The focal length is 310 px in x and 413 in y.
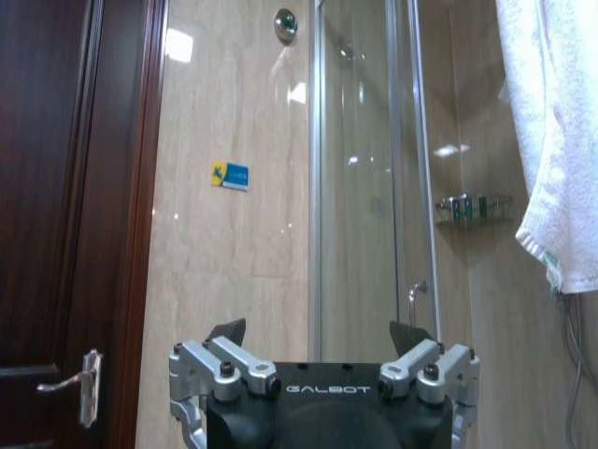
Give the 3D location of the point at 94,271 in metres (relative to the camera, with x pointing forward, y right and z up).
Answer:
(0.851, -0.576, -0.090)

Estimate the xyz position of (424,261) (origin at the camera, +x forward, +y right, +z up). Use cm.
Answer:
(67.8, 27.5, -5.5)

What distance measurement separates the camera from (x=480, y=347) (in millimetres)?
1350

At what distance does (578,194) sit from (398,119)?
0.380 m

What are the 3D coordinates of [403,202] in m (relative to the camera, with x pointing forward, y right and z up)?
(0.725, 0.242, 0.046)

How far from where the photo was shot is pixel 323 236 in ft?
3.430

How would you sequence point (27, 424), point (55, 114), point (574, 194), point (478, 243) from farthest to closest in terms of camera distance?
point (478, 243), point (55, 114), point (27, 424), point (574, 194)

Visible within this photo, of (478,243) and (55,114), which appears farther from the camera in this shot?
(478,243)

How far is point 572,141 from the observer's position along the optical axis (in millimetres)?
503

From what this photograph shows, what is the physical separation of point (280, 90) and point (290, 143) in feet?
0.493

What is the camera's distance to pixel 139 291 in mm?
802

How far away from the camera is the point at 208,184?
3.061 feet

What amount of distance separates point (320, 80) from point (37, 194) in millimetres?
905

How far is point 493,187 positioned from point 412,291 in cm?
94.0

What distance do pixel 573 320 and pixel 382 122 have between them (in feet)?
2.911

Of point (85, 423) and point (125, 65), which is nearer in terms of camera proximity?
point (85, 423)

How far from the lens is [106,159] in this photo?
2.900 feet

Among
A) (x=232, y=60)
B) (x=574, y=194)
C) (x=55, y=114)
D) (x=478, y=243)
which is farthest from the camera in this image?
(x=478, y=243)

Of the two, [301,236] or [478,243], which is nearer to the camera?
[301,236]

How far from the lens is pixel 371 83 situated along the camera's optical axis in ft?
3.003

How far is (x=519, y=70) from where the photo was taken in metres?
0.551

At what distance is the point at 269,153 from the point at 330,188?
227mm

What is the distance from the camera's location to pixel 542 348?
3.740 feet
